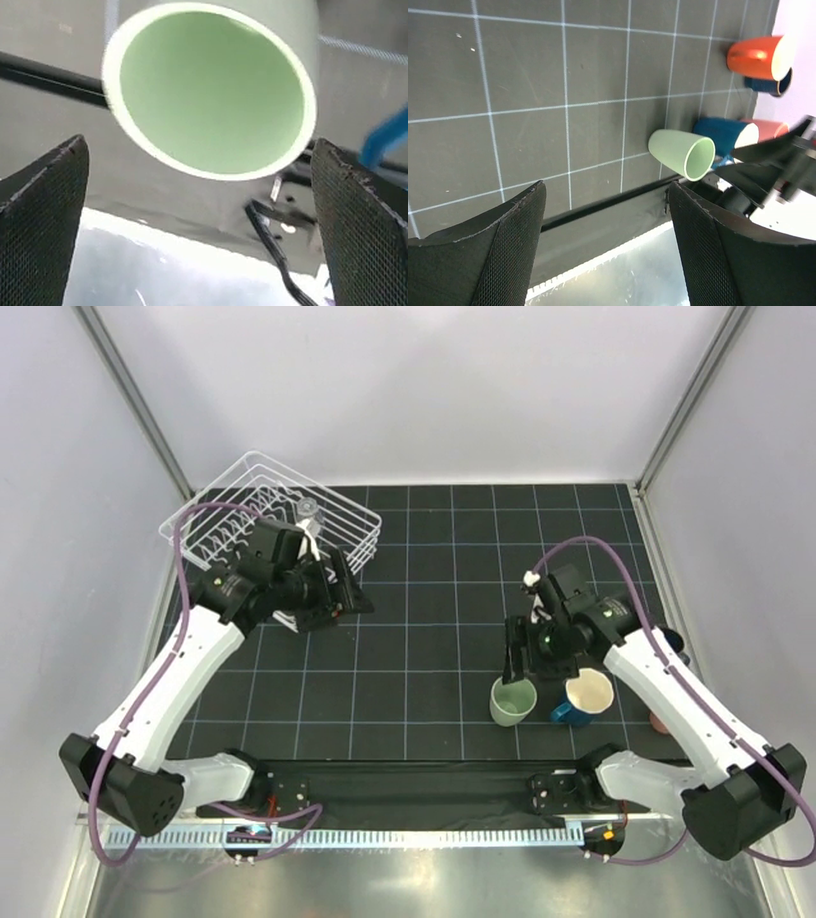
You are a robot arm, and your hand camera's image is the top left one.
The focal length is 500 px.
Prompt: What is the depth gap between the gripper fingertips and the pale green cup located at (214, 79), along the approach direction only?
(a) 0.154 m (b) 0.075 m (c) 0.036 m
Response: b

Prompt: To get my fingers lined up with the pale green cup located at (214, 79), which way and how far do I move sideways?
Response: 0.006 m right

